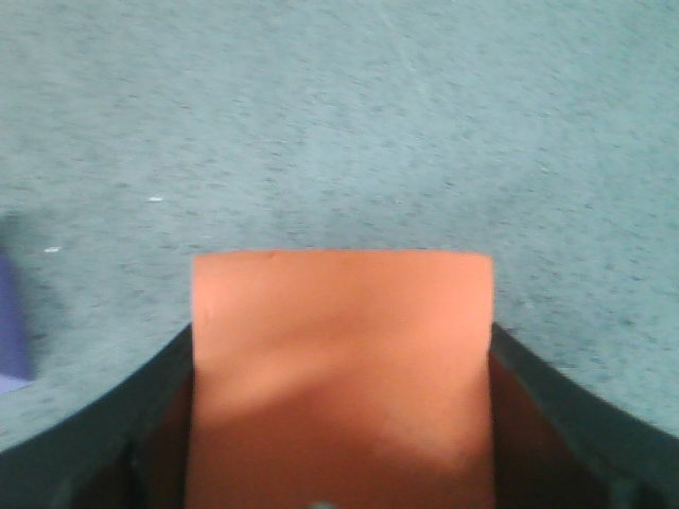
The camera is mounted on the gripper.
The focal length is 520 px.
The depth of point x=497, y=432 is 95 millimeters.
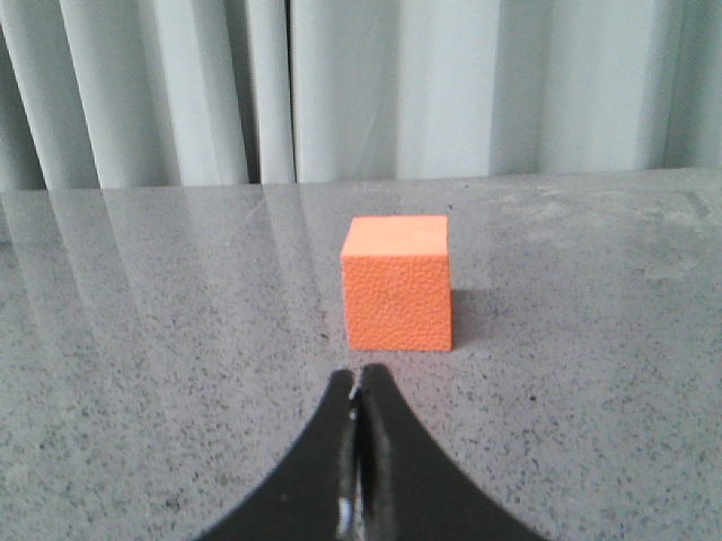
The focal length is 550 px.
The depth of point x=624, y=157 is 633 millimeters.
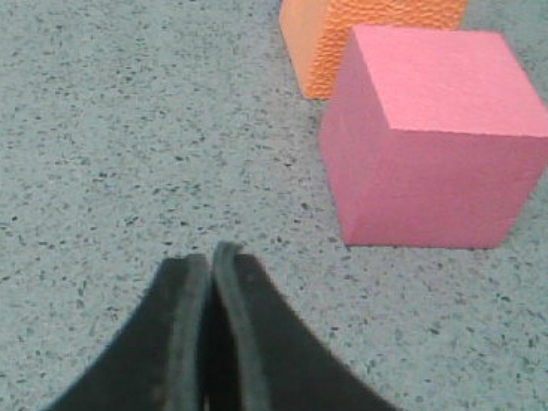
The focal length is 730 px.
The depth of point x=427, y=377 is 247 millimeters.
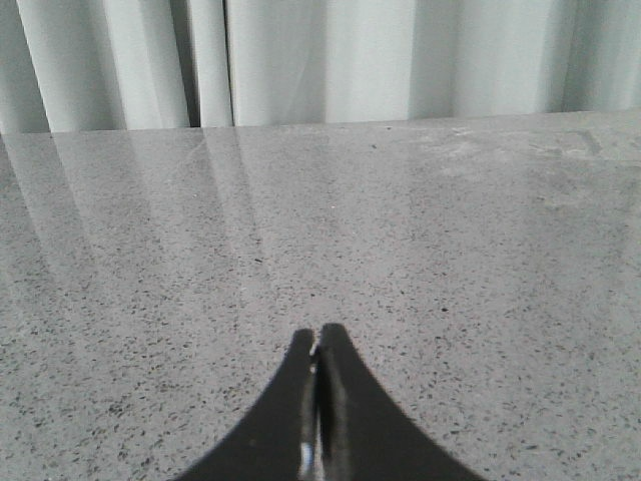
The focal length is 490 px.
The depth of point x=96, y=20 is 632 millimeters.
